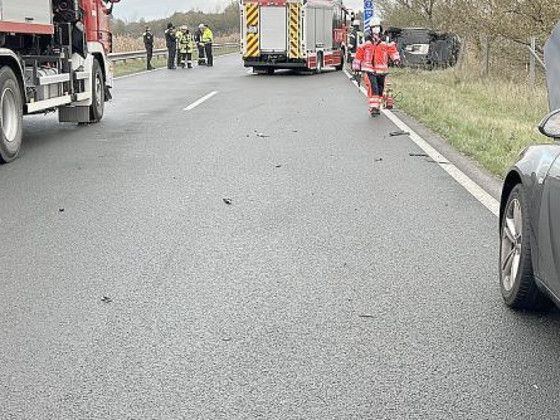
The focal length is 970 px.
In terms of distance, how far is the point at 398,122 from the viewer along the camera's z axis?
55.0ft

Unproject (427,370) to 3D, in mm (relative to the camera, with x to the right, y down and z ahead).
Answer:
(677, 738, 4400)

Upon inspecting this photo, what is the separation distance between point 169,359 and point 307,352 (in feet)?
2.15

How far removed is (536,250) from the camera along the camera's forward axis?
4713 mm

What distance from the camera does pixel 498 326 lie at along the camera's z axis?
5007 mm

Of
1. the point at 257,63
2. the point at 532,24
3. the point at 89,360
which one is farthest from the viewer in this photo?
the point at 257,63

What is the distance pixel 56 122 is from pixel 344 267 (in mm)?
11873

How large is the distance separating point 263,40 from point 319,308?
31.6m

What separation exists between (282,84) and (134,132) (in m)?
15.1

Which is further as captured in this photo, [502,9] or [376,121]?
[502,9]

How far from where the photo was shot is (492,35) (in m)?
25.1

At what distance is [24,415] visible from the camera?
395 cm

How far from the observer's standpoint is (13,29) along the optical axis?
11.8m

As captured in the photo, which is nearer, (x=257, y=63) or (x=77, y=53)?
(x=77, y=53)

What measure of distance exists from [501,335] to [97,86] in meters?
12.4

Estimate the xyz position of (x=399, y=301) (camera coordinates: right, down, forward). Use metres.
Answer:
(0.69, 0.53, 5.52)

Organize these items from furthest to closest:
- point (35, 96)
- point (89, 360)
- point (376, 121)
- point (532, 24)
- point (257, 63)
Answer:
point (257, 63) → point (532, 24) → point (376, 121) → point (35, 96) → point (89, 360)

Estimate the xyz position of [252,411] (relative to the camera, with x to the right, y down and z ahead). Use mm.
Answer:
(-110, 822, 3950)

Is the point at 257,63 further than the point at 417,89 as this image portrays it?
Yes

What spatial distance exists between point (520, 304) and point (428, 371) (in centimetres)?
100

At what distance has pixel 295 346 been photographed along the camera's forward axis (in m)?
4.75

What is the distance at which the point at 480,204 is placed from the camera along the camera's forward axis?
28.1ft

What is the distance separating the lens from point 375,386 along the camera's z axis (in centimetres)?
421
